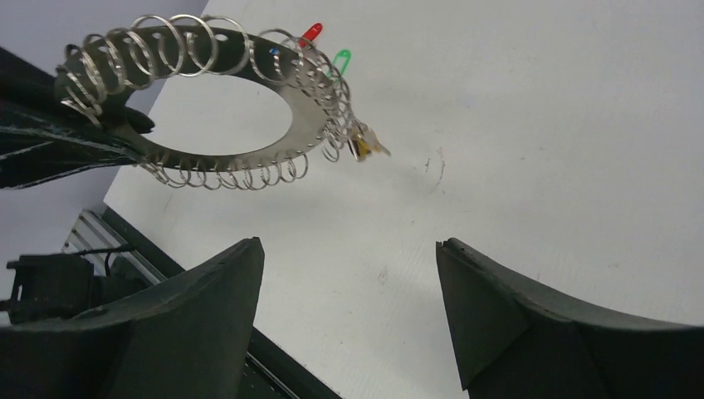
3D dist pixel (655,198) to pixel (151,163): 333 mm.
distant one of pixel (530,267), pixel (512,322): Pixel (530,267).
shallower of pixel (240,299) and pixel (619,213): Pixel (240,299).
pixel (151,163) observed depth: 202 mm.
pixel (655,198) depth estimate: 251 mm.
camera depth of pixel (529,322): 74 mm.
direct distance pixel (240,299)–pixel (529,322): 88 mm.
